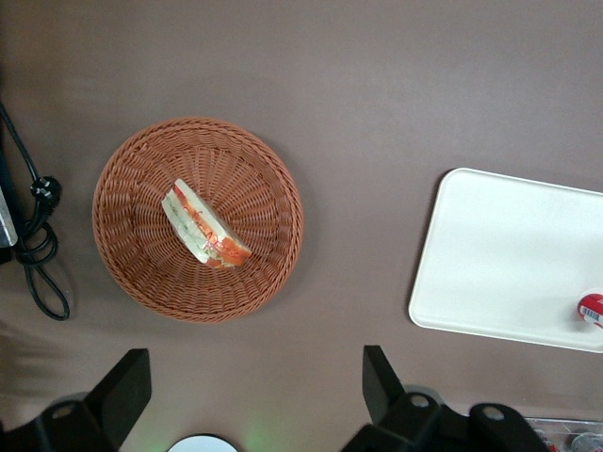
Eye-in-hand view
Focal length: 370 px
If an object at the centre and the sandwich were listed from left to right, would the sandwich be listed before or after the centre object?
before
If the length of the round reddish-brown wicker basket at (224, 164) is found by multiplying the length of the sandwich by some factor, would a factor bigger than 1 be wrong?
no
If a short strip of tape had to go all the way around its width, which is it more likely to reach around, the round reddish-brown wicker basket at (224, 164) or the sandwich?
the sandwich
